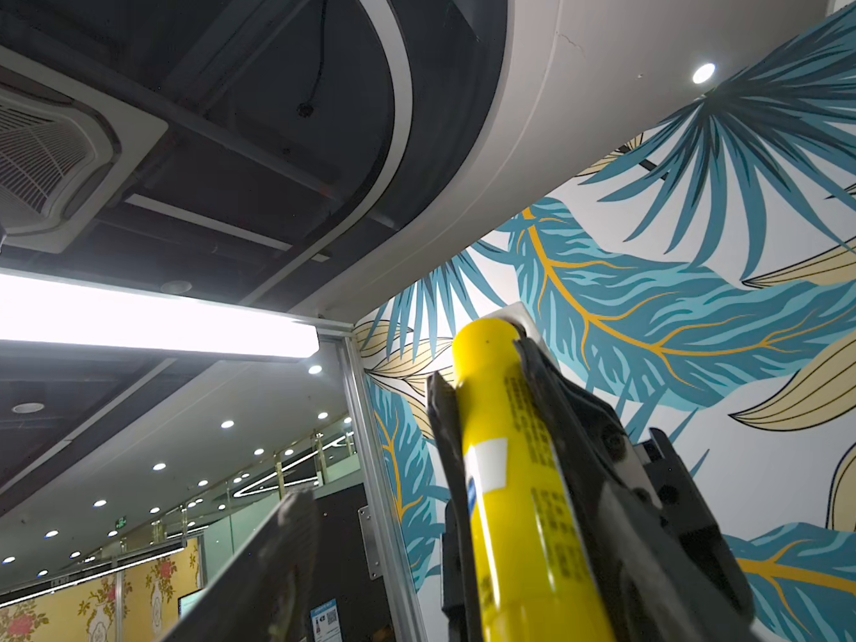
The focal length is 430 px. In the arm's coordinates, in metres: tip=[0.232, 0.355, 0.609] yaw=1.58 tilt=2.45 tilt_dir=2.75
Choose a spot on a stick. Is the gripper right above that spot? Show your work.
Stick: at (514, 486)
Where the gripper would land: (464, 542)
Error right in the image ≈ 0.013 m
Error up in the image ≈ -0.003 m
Image right, in the arm's axes = (cos(yaw), sin(yaw)) = (cos(1.58), sin(1.58)) = (-0.009, 1.000)
Image up, in the arm's axes = (-sin(yaw), cos(yaw)) = (-1.000, -0.009)
Move = error right × image right + error up × image up = 0.013 × (-0.009, 1.000) + (-0.003) × (-1.000, -0.009) = (0.003, 0.013) m
Goal = tip + move = (0.232, 0.355) + (0.003, 0.013) = (0.235, 0.368) m
Length of the move = √(0.003² + 0.013²) = 0.013 m
Lined up (within 0.02 m)? 0.013 < 0.02, so yes
